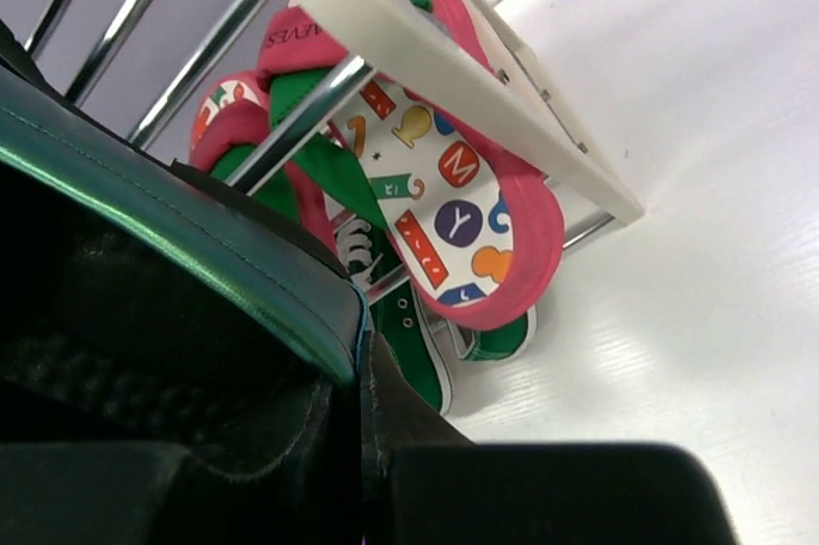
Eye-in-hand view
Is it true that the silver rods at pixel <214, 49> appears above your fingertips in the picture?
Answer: Yes.
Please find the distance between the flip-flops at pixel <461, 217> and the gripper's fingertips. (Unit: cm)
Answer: About 14.8 cm.
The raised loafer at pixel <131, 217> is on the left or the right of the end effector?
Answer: Left.
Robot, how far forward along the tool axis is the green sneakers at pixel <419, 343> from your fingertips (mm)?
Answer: About 183 mm.
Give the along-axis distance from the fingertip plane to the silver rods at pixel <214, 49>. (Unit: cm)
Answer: About 12.2 cm.
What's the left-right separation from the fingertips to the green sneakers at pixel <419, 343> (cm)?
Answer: Right by 4.7 cm.
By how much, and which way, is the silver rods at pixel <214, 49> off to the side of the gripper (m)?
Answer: Left by 0.055 m.
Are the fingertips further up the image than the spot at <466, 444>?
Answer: Yes.
